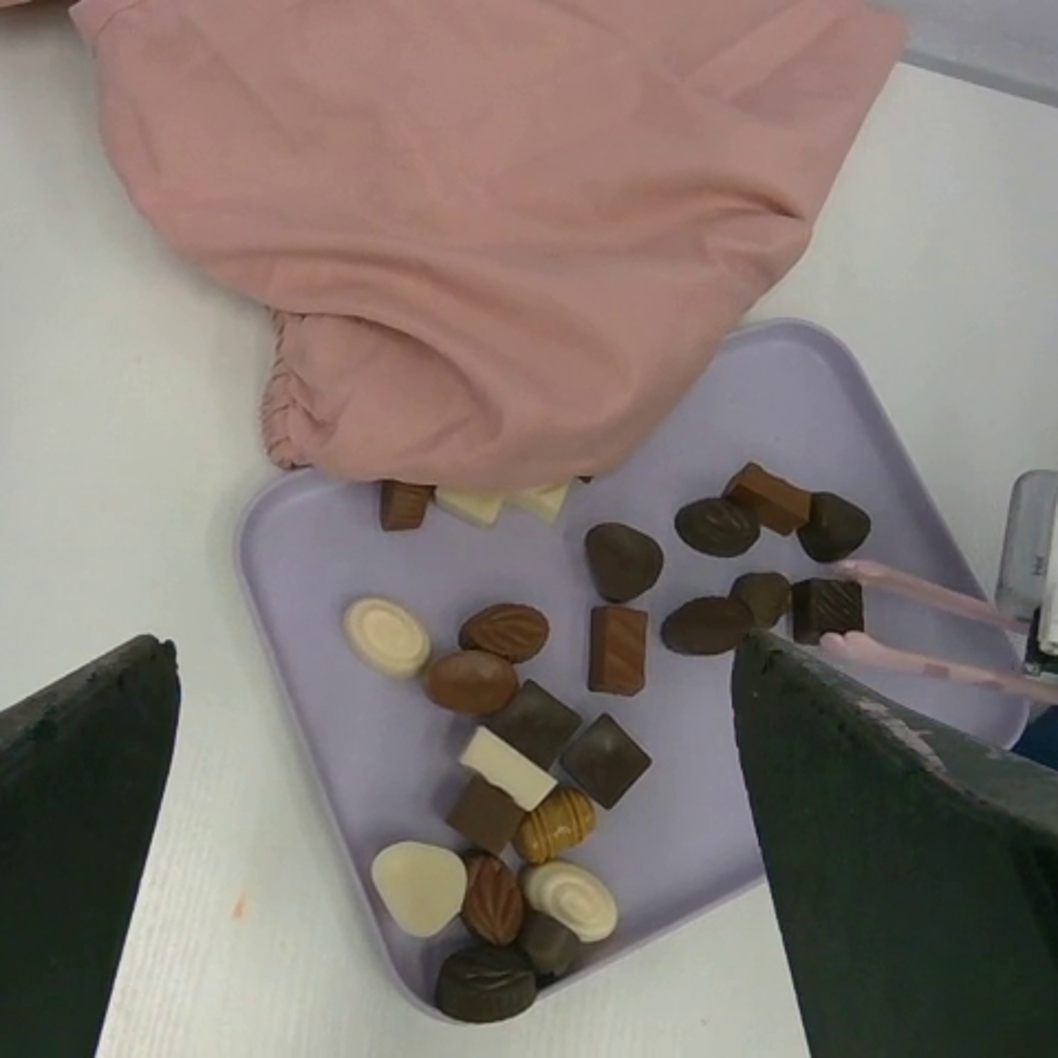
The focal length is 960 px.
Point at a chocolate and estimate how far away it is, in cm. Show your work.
Pixel: (538, 721)
Edge pixels: (507, 703), (565, 746)
Span in pixels = √((565 - 507)² + (746 - 703)²) = 72 px
Physical span ≈ 2.8 cm
Distance from the camera = focal length · physical span / span in pixels = 960 · 2.8 / 72 = 37.3 cm
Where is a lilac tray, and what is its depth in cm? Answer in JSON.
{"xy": [807, 419], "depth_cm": 45.4}
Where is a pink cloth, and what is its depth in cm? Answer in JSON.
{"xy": [486, 199], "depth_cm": 40.8}
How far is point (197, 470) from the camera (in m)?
0.39
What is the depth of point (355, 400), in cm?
35.9
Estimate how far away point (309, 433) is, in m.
0.37
